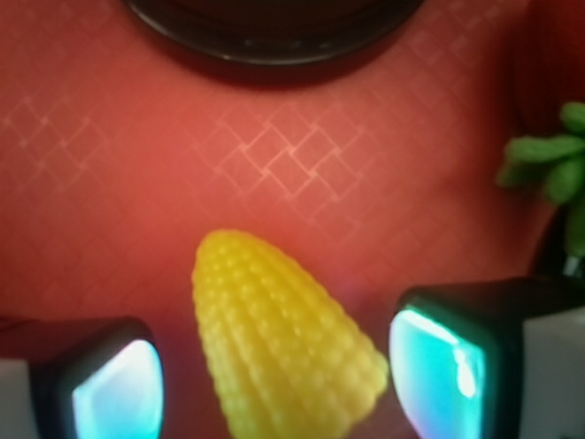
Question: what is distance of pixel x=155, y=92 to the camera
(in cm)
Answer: 7.6 cm

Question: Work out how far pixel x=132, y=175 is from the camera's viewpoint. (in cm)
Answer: 7.5 cm

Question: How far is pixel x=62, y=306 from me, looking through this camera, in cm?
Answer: 7.3 cm

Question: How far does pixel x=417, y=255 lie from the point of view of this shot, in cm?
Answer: 8.0 cm

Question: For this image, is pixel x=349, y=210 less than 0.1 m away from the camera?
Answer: yes

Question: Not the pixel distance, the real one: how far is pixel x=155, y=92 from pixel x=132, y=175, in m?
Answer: 0.022 m

